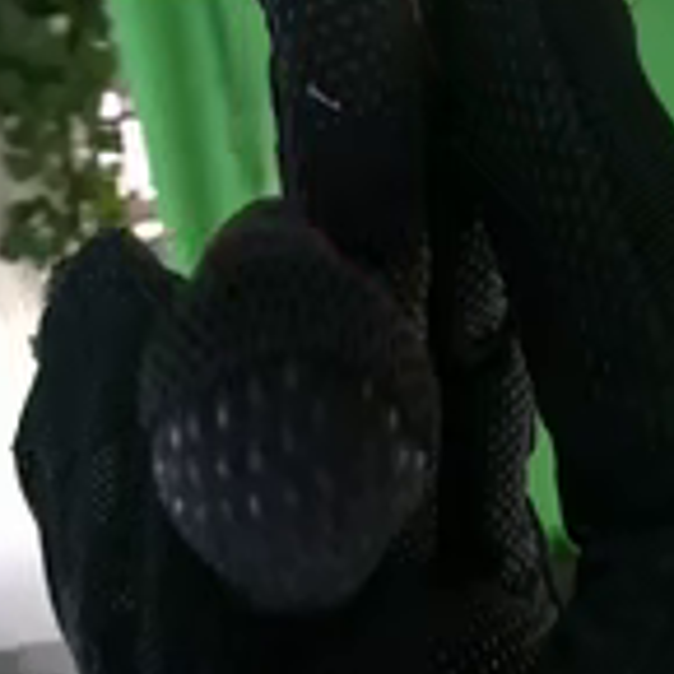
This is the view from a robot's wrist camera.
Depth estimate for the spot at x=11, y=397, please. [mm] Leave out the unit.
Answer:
2698
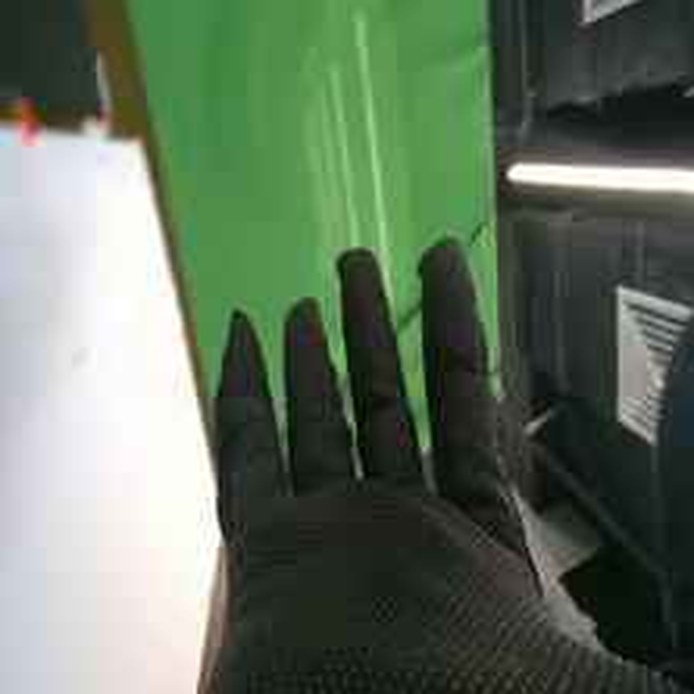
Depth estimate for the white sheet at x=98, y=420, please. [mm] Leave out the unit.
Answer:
268
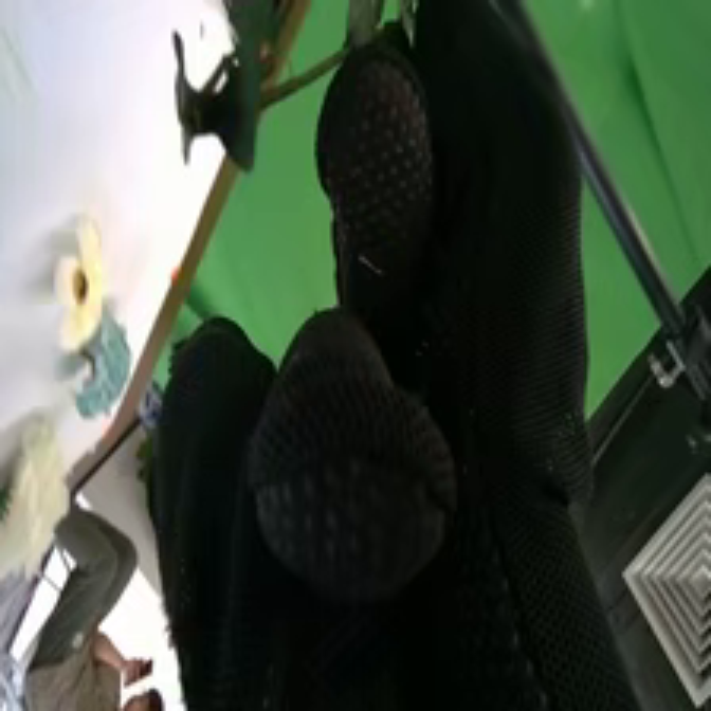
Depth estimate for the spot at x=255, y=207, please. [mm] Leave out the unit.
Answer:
1275
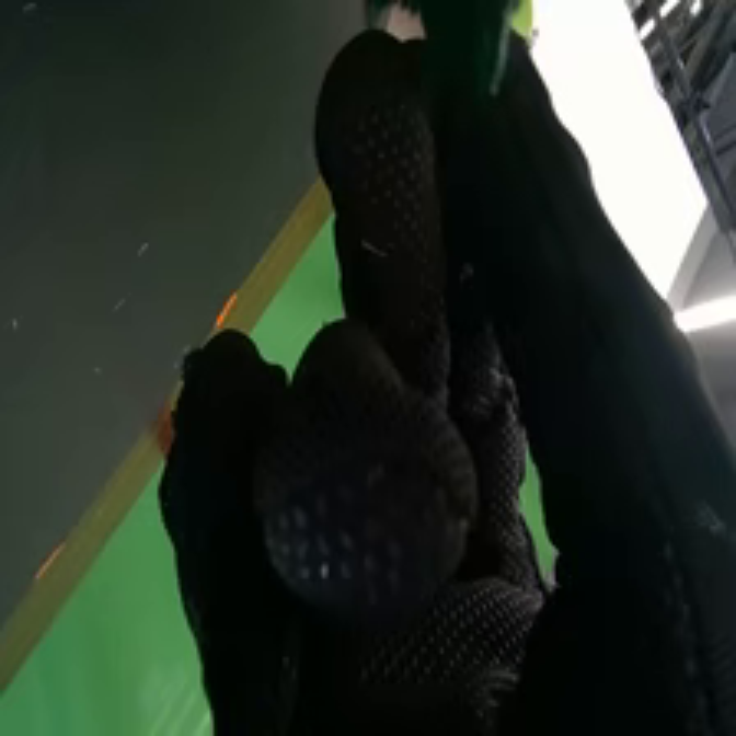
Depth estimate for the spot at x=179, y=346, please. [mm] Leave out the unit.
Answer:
254
